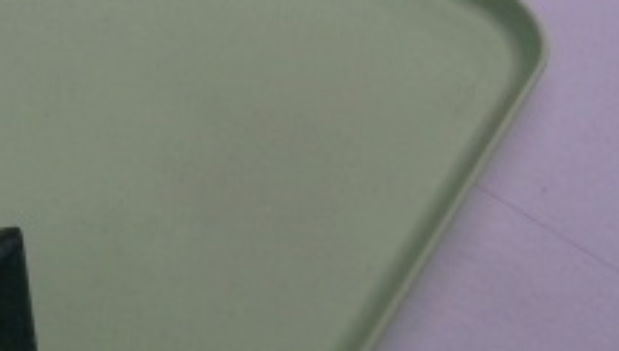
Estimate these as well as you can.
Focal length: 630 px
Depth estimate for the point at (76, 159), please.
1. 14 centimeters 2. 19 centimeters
2
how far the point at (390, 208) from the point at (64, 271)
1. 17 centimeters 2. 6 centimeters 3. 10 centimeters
3
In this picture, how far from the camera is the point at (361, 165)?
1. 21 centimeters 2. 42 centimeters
1
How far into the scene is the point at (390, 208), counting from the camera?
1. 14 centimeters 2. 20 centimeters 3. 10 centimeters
2
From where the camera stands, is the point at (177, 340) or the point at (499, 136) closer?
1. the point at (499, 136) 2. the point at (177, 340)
2
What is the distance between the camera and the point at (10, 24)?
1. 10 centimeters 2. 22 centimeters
2
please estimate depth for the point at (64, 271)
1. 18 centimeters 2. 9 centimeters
1
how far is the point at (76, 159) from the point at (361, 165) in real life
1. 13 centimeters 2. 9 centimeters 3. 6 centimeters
2
